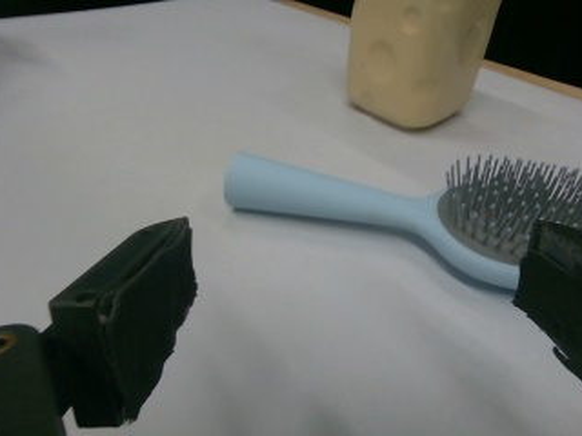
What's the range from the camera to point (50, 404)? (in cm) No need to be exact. About 5 cm.
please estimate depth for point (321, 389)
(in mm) 145 mm, roughly.
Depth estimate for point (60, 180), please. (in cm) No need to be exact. It's about 24 cm away.
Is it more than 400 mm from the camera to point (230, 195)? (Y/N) N
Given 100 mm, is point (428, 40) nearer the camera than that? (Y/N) N
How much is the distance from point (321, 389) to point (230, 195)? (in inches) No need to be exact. Somewhere around 4 in.
